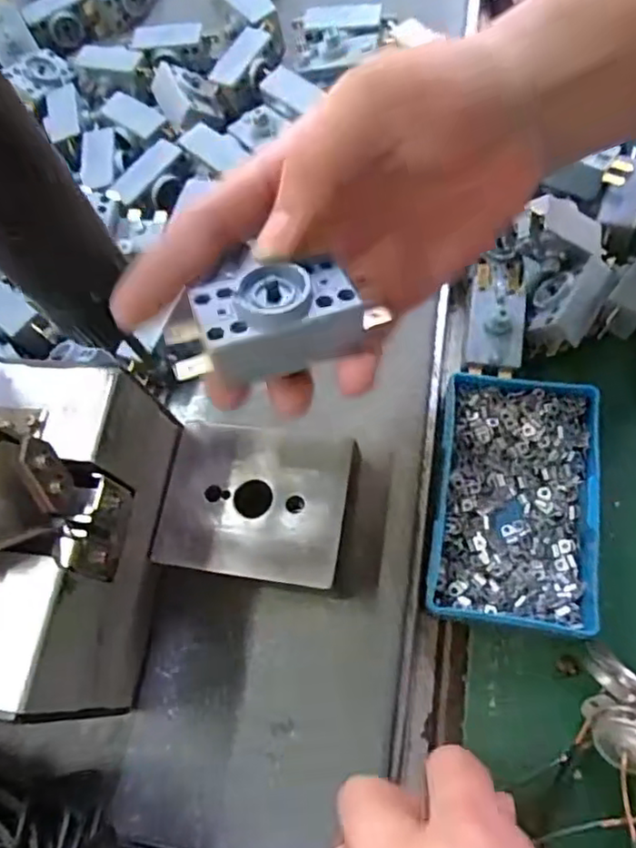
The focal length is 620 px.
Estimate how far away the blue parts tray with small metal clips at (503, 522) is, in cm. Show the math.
Edge pixels: (513, 379), (513, 627)
True span: about 11.5 cm
Span in the image = 627 - 379 = 248 px
Depth = focal length * true span / span in the image = 620 * 11.5 / 248 = 28.8 cm
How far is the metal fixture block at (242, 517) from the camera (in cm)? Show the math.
Edge pixels: (167, 487), (345, 517)
True span: about 7.9 cm
Span in the image = sqrt((345 - 167)^2 + (517 - 487)^2) = 181 px
Depth = focal length * true span / span in the image = 620 * 7.9 / 181 = 27.1 cm
